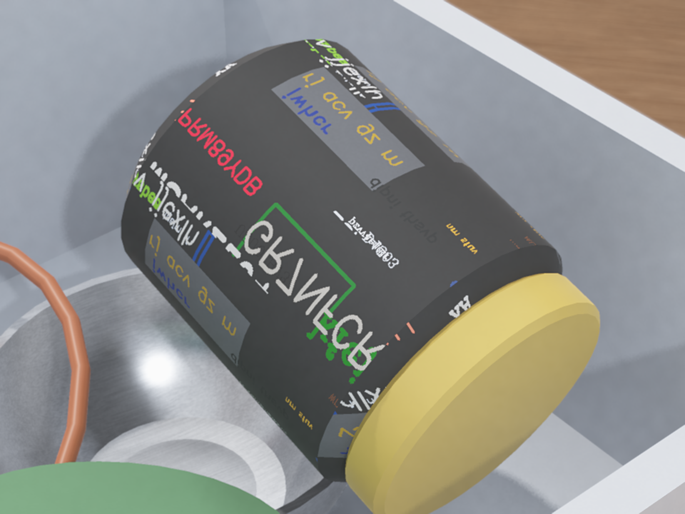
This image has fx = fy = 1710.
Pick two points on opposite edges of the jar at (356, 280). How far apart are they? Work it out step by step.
Real size ≈ 13.2 cm
Edge pixels: (180, 103), (521, 445)
Size in pixels = √((521 − 180)² + (445 − 103)²) = 483 px
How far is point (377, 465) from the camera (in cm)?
41.8
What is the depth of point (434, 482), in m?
0.445
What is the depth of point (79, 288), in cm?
53.4
